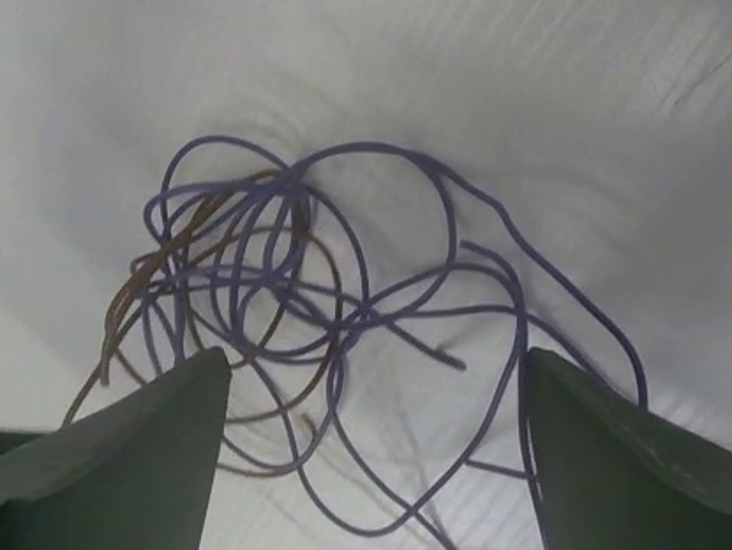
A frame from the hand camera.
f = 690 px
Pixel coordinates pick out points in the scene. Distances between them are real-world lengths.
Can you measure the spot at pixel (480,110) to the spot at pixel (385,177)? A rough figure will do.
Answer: Estimated: 3 cm.
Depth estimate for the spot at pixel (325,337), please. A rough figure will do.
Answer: It's roughly 20 cm from the lens.
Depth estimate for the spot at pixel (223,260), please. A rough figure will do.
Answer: About 21 cm.
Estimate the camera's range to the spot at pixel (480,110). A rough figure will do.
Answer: The spot at pixel (480,110) sits about 16 cm away.
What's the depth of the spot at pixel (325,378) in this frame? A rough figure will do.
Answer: I'd estimate 20 cm.
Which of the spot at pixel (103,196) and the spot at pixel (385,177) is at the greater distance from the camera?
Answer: The spot at pixel (103,196) sits farther back.
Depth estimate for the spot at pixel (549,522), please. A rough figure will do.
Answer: Looks like 12 cm.
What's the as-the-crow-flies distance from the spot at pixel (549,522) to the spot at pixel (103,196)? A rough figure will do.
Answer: Looks like 17 cm.
